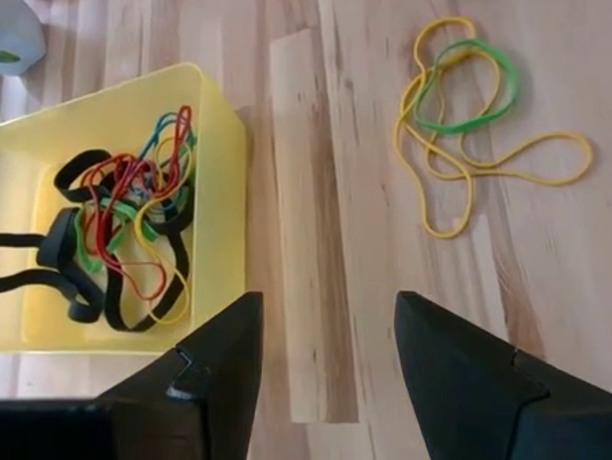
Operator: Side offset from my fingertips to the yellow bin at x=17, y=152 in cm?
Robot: 26.9 centimeters to the left
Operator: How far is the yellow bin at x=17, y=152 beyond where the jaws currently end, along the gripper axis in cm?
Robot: About 30.7 centimeters
